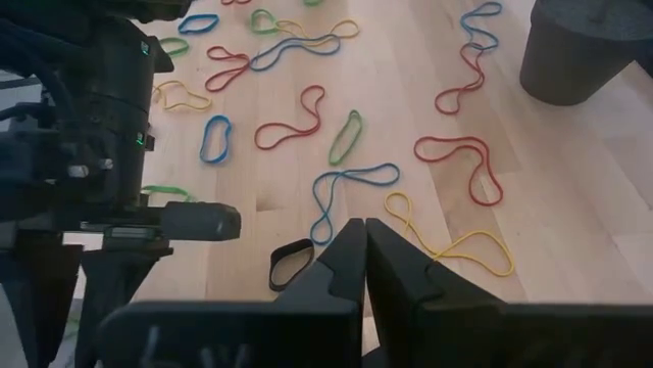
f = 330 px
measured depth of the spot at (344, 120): 404 millimetres
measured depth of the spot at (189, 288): 310 millimetres
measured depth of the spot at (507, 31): 463 millimetres
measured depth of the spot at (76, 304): 275 millimetres
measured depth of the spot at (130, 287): 199 millimetres
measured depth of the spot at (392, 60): 452 millimetres
